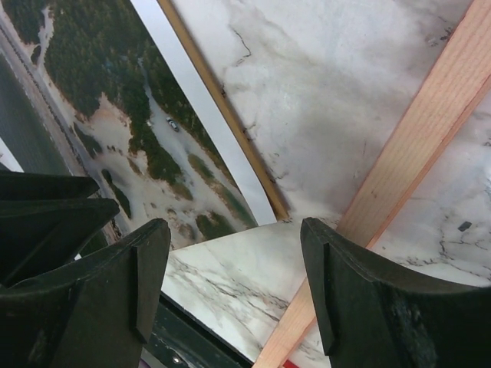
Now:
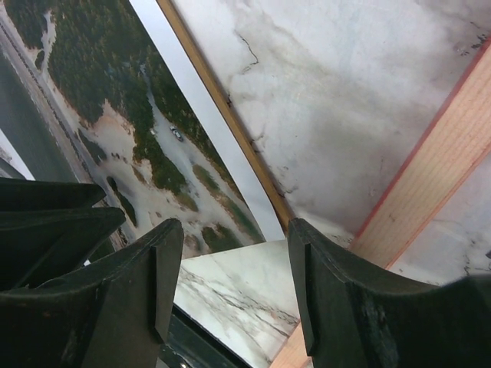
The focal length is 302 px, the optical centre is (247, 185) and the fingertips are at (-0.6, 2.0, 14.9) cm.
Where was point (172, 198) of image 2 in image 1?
[167, 188]
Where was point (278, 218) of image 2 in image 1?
[270, 203]
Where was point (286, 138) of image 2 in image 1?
[277, 126]
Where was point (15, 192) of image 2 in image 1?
[10, 182]
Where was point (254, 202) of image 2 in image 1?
[247, 188]
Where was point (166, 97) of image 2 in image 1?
[163, 89]
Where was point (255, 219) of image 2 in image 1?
[247, 205]
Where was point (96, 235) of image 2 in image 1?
[91, 225]
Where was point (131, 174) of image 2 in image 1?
[126, 166]
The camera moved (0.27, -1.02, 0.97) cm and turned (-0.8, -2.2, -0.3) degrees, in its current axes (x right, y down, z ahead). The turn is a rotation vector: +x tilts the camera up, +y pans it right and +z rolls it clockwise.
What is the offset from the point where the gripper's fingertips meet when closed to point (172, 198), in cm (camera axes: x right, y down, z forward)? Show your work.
Match in image 1: (167, 188)
Lens distortion: small
Without the rotation = (167, 188) rotated by (0.8, 2.2, 0.3) degrees = (179, 183)
Shift in y = 183 - 198 = -15 px
Pixels from centre = 183 - 185 = -2 px
Depth = (focal length · move down - pixels from centre · move ahead) / shift = (302 · (-1.02) - (-2) · 0.97) / (-15) = (-308.04 - (-1.94)) / (-15) = -306.1 / (-15) = 20.4 cm
Right of the camera = (x - centre x) · depth / focal length = (172 - 247) · 20.4 / 302 = -5.1 cm
Down from the camera = (y - centre y) · depth / focal length = (198 - 185) · 20.4 / 302 = 0.9 cm
Offset = (right, down, depth) - fingertips = (-5.1, 0.9, 20.4) - (-0.6, 2.0, 14.9) = (-4.5, -1.1, 5.5) cm
Between the fingers? no
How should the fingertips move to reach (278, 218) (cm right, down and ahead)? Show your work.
Match in image 1: (270, 203)
Lens distortion: small
Without the rotation = (270, 203) rotated by (0.8, 2.2, 0.3) degrees = (282, 199)
Shift in y = 199 - 218 = -19 px
Pixels from centre = 199 - 185 = 14 px
Depth = (focal length · move down - pixels from centre · move ahead) / shift = (302 · (-1.02) - 14 · 0.97) / (-19) = (-308.04 - 13.58) / (-19) = -321.62 / (-19) = 16.9 cm
Right of the camera = (x - centre x) · depth / focal length = (278 - 247) · 16.9 / 302 = 1.7 cm
Down from the camera = (y - centre y) · depth / focal length = (218 - 185) · 16.9 / 302 = 1.8 cm
Offset = (right, down, depth) - fingertips = (1.7, 1.8, 16.9) - (-0.6, 2.0, 14.9) = (2.3, -0.2, 2.0) cm
Between the fingers? maybe
